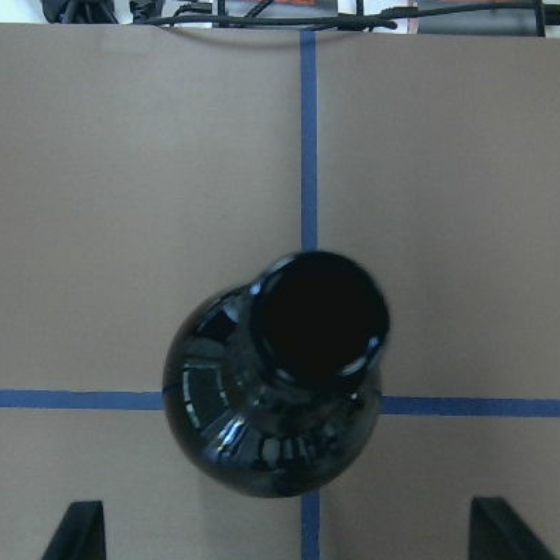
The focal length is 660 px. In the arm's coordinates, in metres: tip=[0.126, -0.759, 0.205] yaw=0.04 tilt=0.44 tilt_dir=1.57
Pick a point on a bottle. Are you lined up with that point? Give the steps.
Bottle: at (272, 374)
Spot straight below the gripper: (255, 512)
Gap right in the picture ≈ -0.005 m (as if seen from straight overhead; perspective puts the point's pixel right of the landing spot)
Gap up in the picture ≈ 0.025 m
Picture right, in the arm's axes = (cos(yaw), sin(yaw)) = (cos(0.04), sin(0.04)) = (0.999, 0.040)
Picture up, in the arm's axes = (-sin(yaw), cos(yaw)) = (-0.040, 0.999)
Move = gap right * picture right + gap up * picture up = -0.005 * (0.999, 0.040) + 0.025 * (-0.040, 0.999) = (-0.006, 0.025) m
Goal = tip + move = (0.126, -0.759) + (-0.006, 0.025) = (0.120, -0.734) m
Distance to move = sqrt((-0.006)^2 + 0.025^2) = 0.026 m
Lined up (within 0.02 m)? 0.026 >= 0.02, so no
